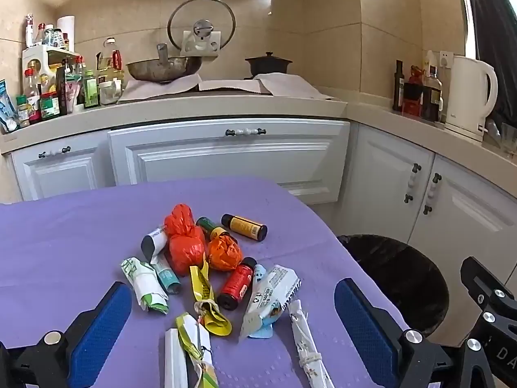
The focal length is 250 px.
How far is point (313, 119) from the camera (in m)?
0.744
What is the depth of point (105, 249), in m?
0.332
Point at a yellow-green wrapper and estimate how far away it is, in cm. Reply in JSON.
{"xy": [200, 365], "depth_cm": 17.6}
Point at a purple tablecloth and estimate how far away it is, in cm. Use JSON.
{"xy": [24, 258], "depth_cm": 29.5}
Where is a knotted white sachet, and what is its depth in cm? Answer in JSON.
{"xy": [312, 357], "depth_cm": 18.1}
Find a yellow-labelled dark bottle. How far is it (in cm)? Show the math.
Pixel: (244, 227)
Edge pixels: (220, 219), (266, 234)
Size in pixels = √((266 - 220)² + (234 - 219)²) = 48 px
True size ≈ 7.4 cm
Depth = focal length · true size / size in pixels = 250 · 7.4 / 48 = 38.5 cm
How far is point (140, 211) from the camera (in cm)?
42.8
